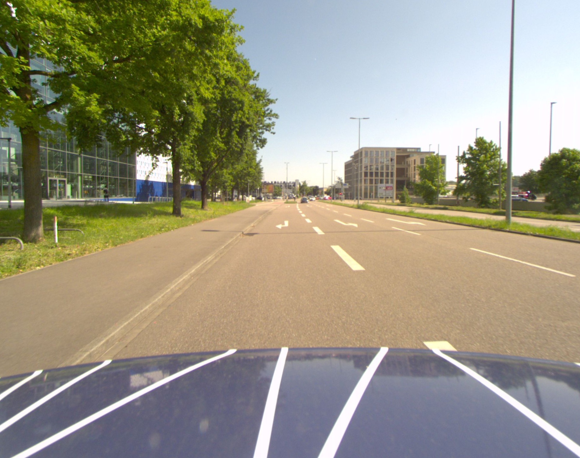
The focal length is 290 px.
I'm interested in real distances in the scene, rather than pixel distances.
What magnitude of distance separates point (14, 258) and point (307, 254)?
745 centimetres

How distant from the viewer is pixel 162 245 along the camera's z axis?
974cm

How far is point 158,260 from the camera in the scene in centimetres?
754

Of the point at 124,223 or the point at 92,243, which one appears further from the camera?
the point at 124,223

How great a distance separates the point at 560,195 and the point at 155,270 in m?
37.4

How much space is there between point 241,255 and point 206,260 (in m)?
1.32

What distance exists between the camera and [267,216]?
86.8ft

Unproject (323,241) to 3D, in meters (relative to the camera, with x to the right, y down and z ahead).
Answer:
(1.23, 0.44, 11.06)

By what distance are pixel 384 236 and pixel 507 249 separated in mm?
4046

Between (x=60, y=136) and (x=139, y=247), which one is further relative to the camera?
(x=139, y=247)

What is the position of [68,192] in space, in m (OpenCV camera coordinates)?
(-24.40, -4.03, 31.72)

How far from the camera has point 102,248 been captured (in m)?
8.20

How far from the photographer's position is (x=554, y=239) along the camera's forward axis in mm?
9872

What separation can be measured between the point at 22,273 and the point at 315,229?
11382 mm

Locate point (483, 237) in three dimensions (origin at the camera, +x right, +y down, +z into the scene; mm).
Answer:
(7293, 260, 11318)

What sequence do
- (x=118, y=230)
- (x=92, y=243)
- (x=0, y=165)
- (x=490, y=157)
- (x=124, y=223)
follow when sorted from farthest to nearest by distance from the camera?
(x=490, y=157)
(x=0, y=165)
(x=124, y=223)
(x=118, y=230)
(x=92, y=243)

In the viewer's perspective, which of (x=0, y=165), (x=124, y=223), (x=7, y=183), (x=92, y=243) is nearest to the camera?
(x=92, y=243)

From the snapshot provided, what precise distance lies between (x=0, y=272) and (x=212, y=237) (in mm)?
6581

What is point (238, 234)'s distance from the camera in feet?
42.4

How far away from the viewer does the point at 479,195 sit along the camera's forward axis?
4551 centimetres

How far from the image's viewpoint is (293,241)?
1111 centimetres

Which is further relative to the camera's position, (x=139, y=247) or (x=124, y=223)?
(x=124, y=223)

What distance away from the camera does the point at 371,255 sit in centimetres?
836
